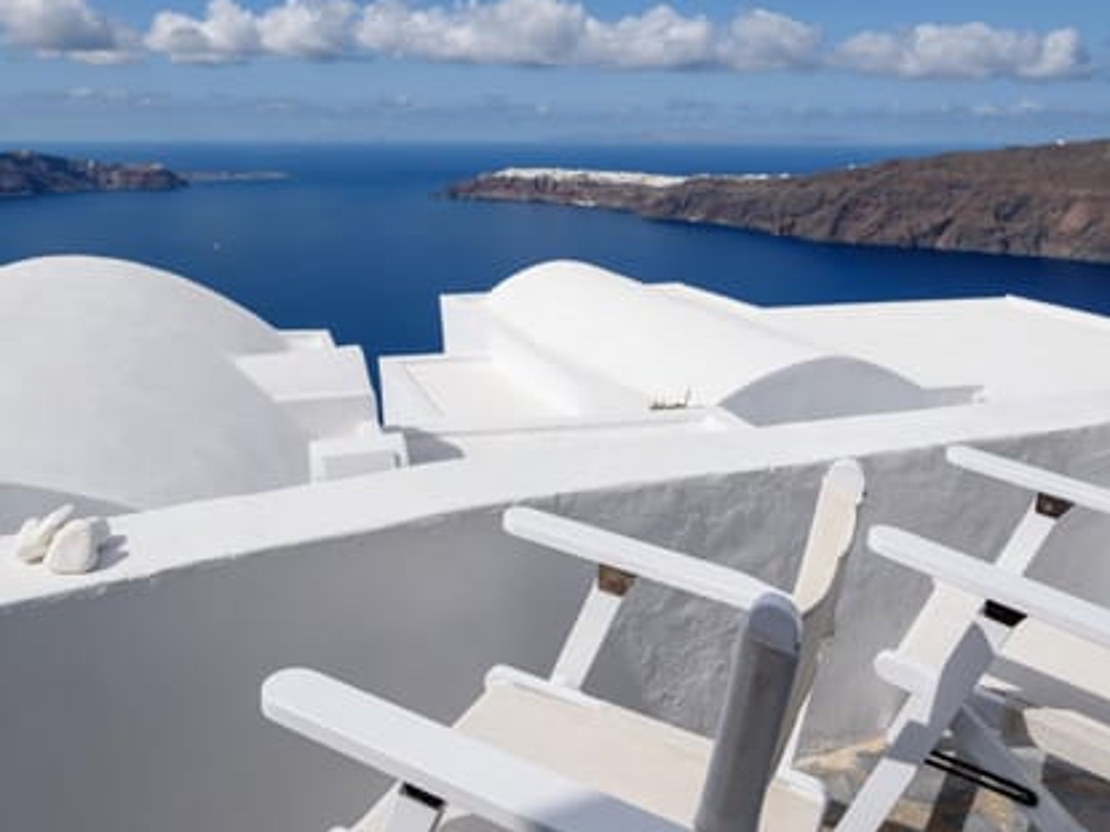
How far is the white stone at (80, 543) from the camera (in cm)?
167.8
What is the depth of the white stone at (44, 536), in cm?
173.5
